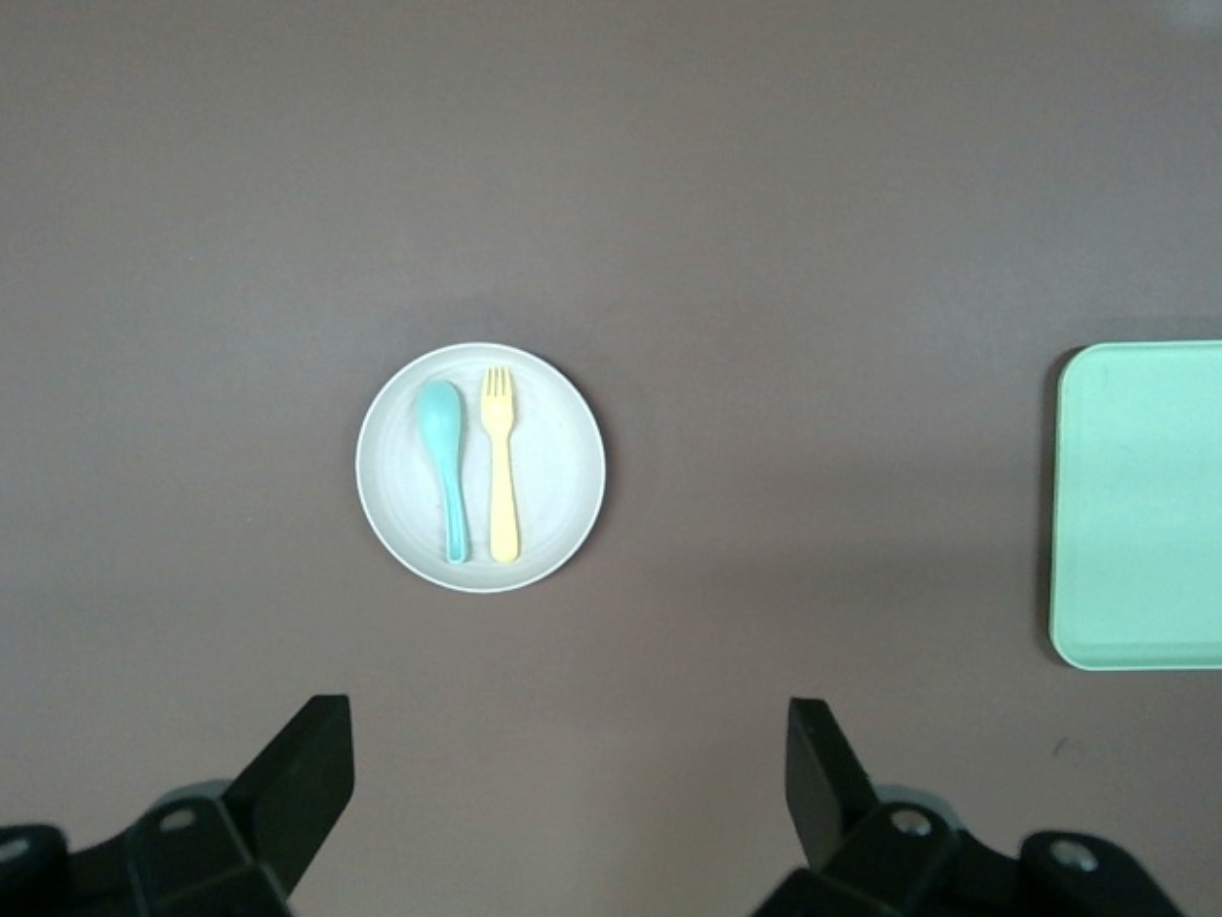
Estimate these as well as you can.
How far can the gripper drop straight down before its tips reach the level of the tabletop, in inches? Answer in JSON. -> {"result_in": 17.4}
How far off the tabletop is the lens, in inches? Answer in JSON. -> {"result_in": 23.6}
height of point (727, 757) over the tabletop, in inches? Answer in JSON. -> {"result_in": 0.0}
